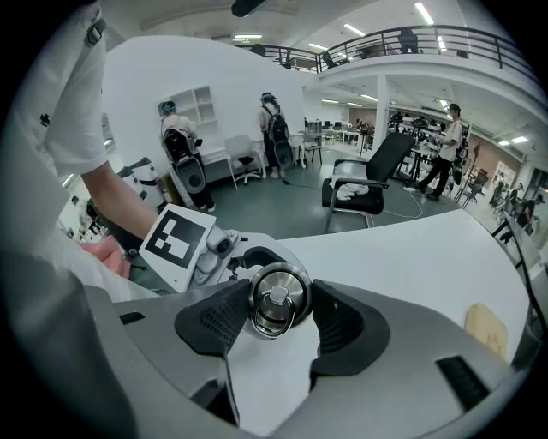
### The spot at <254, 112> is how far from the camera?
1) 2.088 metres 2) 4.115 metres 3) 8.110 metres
1

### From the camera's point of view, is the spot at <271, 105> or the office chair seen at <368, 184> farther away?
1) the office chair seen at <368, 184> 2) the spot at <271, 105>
2

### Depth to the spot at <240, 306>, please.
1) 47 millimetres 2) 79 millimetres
2

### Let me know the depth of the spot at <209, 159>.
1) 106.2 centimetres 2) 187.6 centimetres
2

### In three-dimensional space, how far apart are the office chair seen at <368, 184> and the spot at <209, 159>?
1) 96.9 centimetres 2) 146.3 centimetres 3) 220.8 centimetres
3

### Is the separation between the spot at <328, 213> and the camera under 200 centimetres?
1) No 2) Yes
2

